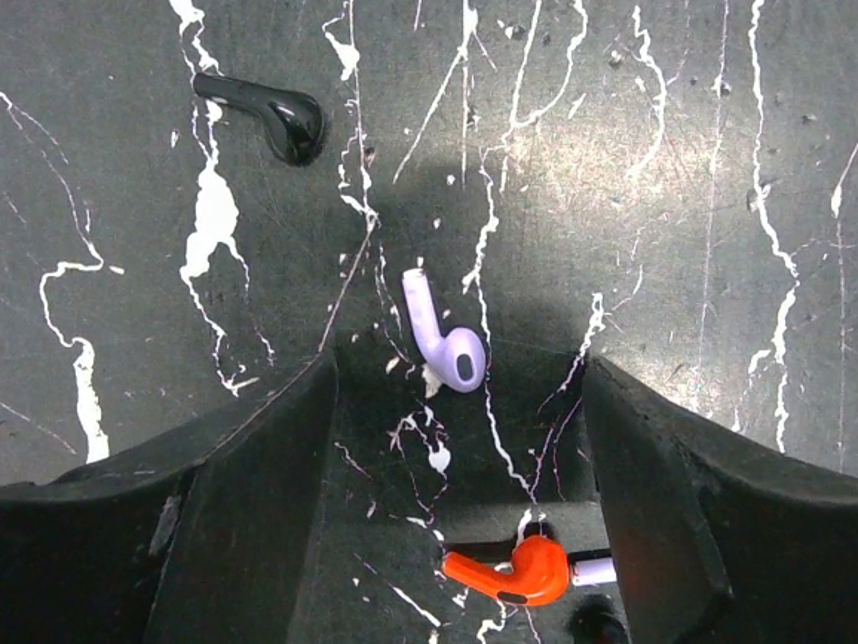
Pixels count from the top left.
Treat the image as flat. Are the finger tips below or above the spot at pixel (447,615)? above
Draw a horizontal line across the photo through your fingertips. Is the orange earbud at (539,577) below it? yes
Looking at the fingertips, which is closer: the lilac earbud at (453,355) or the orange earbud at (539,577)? lilac earbud
